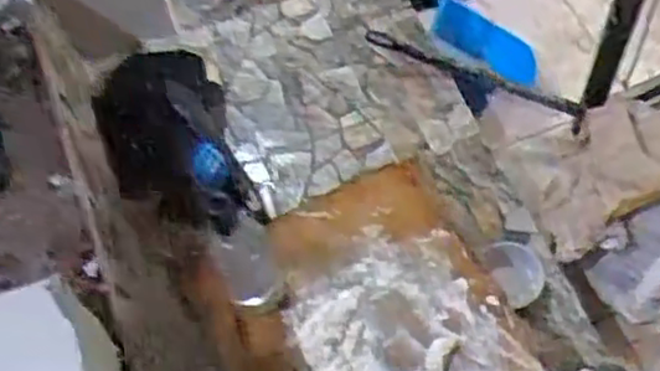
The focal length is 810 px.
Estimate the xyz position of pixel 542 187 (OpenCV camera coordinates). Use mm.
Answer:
(394, 5, 1480)

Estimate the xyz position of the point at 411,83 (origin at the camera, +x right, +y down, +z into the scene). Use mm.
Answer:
(154, -193, 1540)

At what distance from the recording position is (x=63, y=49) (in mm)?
1284

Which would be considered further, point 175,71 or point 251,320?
point 175,71

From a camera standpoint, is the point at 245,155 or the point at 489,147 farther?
the point at 489,147

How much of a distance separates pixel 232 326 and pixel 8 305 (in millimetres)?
383

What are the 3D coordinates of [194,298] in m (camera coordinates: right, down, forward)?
(-0.183, 0.154, 1.138)

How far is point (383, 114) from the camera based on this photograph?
1465 millimetres

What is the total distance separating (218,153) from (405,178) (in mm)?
307

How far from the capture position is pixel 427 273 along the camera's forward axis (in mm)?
1215

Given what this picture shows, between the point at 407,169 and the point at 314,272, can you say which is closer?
the point at 314,272

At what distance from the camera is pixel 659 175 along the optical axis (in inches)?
52.41

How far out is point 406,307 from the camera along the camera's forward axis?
3.903 ft

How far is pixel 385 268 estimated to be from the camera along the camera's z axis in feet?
4.01

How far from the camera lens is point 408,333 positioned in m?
1.16

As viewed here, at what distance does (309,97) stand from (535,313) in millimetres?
527

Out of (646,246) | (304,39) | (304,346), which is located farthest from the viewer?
(304,39)

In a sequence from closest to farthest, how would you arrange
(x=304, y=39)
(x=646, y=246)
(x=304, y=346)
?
(x=304, y=346)
(x=646, y=246)
(x=304, y=39)

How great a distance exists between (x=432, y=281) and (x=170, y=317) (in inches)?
14.80

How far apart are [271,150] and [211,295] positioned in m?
0.29

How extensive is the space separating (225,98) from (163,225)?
0.32 metres

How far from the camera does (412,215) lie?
1291mm

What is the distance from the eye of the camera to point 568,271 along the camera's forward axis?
4.402 ft
